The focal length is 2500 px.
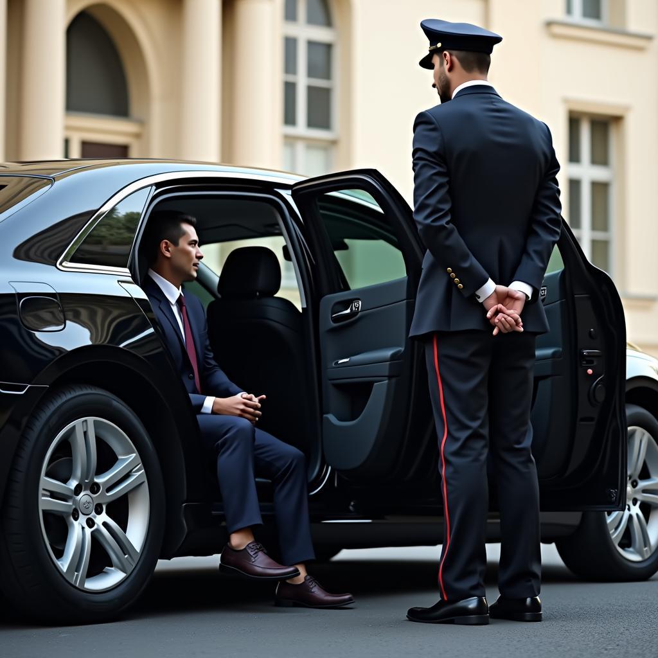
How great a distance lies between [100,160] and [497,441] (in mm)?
1923

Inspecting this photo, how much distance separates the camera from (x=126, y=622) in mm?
8565

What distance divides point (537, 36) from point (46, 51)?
9273mm

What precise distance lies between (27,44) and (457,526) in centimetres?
1947

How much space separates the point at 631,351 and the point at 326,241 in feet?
8.05

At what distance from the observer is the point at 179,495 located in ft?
29.1

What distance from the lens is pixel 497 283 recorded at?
852cm

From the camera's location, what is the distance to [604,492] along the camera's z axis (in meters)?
10.2

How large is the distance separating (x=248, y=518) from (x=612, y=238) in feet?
89.2

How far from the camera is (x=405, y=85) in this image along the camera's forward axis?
32.2 m

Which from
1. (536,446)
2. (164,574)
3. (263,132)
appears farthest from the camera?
(263,132)

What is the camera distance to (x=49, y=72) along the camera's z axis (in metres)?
27.1

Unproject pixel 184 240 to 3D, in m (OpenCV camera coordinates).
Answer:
(-0.57, -0.35, 9.85)

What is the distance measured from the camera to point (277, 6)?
101ft

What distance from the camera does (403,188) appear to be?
31.6 metres

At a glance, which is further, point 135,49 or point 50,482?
point 135,49

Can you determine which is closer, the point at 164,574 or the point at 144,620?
the point at 144,620

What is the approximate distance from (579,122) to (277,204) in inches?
1026

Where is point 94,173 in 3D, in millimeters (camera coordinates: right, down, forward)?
(-847, -560, 9008)

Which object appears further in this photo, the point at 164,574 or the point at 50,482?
the point at 164,574

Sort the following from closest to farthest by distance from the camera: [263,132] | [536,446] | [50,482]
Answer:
[50,482] → [536,446] → [263,132]

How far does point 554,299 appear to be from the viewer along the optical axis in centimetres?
1007

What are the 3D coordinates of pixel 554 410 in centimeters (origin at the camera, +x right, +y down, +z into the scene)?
(89, 32, 984)
